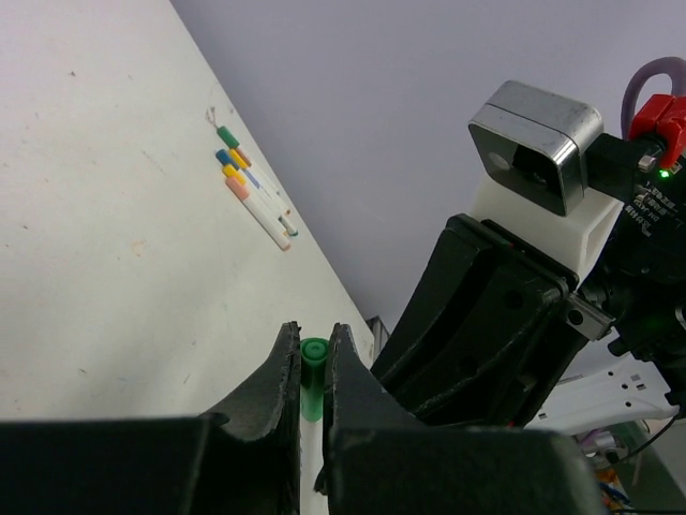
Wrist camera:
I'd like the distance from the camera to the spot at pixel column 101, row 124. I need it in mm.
343 mm
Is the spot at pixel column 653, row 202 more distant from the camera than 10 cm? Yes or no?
Yes
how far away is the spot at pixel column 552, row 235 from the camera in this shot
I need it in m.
0.165 m
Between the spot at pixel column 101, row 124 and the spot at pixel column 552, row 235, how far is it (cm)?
35.3 cm
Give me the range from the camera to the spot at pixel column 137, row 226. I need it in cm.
33.3 cm
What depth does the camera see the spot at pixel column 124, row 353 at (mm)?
274 mm
